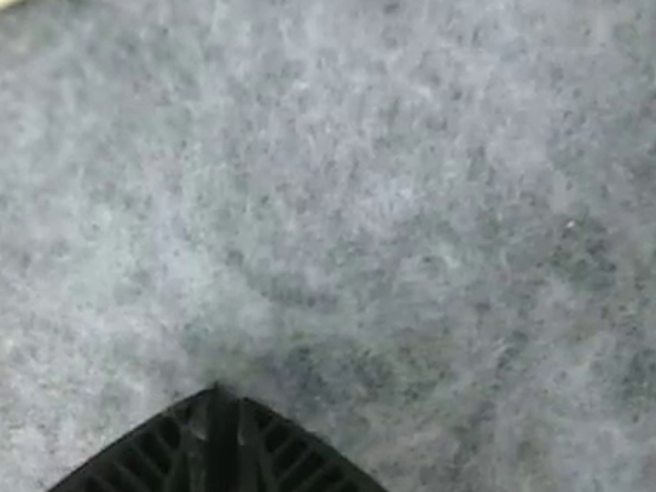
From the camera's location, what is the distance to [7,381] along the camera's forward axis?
0.368 feet

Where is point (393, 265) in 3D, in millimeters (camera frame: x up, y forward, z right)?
(-3, 116, 10)

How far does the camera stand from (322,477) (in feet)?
0.330

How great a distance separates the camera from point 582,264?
120 millimetres

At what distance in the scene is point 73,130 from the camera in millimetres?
108

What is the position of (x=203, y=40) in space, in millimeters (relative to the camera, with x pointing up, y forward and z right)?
(28, 109, -17)

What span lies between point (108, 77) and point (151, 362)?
0.136 feet

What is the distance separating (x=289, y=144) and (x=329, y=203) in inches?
0.40

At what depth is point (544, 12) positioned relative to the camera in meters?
0.115

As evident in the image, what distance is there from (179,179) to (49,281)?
24mm

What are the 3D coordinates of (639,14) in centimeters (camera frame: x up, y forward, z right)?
(3.3, 11.6, 4.4)

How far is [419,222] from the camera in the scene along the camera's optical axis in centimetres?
11.6

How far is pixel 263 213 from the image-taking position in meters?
0.113

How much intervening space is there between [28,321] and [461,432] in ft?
0.221

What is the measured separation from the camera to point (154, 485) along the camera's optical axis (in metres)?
0.100

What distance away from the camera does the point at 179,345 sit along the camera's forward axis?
11.4cm

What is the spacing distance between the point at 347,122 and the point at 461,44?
0.019 metres

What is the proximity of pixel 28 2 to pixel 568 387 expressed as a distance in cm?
9.6
